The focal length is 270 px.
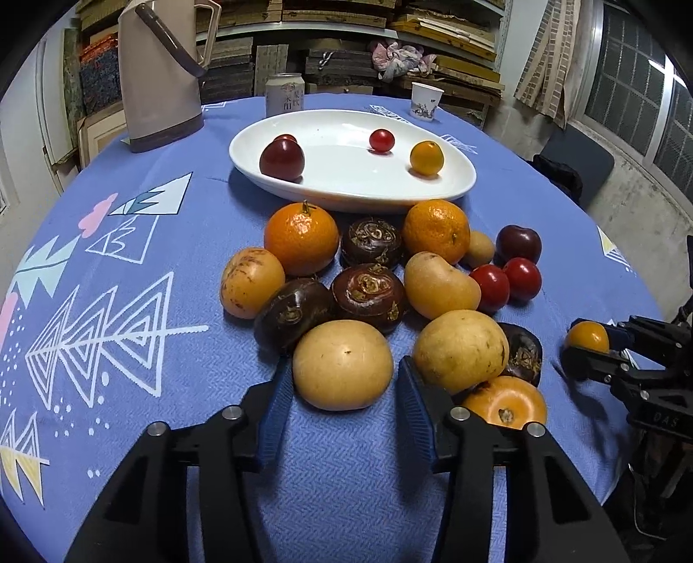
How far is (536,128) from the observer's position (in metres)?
1.07

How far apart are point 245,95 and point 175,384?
146.9 cm

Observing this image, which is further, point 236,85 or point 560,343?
point 236,85

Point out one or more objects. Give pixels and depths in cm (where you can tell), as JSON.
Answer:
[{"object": "white oval plate", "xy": [347, 202], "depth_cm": 16.9}, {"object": "drink can", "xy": [284, 95], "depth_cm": 32.5}, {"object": "paper cup", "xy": [427, 102], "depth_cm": 44.4}, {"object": "beige thermos jug", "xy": [160, 78]}, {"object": "pale tan round fruit", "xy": [342, 364], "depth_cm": 10.1}]

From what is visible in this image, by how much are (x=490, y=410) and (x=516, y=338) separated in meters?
0.06

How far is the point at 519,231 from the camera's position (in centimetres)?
17.2

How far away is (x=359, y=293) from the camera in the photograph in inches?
5.31

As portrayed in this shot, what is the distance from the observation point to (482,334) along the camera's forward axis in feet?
0.32

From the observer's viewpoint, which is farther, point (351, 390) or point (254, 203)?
point (254, 203)

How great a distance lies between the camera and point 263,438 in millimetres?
70

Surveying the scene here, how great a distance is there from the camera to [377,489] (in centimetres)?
9.3

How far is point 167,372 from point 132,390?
2.6 centimetres

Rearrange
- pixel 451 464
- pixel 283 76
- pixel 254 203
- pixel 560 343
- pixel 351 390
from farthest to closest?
pixel 283 76
pixel 254 203
pixel 560 343
pixel 351 390
pixel 451 464

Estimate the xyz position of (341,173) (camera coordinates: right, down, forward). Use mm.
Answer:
(-6, -121, 245)

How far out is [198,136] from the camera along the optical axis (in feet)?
1.10

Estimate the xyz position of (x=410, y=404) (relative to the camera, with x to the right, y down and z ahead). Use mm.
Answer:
(24, 42, 95)

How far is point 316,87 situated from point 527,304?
4.728ft

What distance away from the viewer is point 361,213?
188mm
